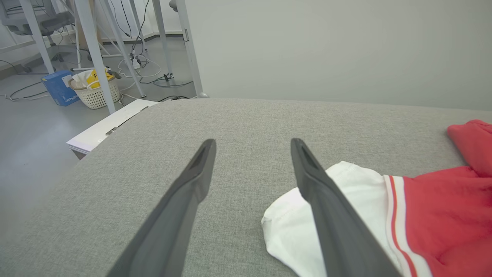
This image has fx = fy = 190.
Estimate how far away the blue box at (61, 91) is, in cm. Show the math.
Actual span ≈ 21.2 cm
Endpoints: (54, 72), (67, 105)
Span in the image = √((67 - 54)² + (105 - 72)²) = 35 px
Distance from the camera = focal length × actual span / span in the image = 190 × 21.2 / 35 = 115.1 cm
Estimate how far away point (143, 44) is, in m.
2.074
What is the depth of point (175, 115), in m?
0.355
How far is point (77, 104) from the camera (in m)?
1.256
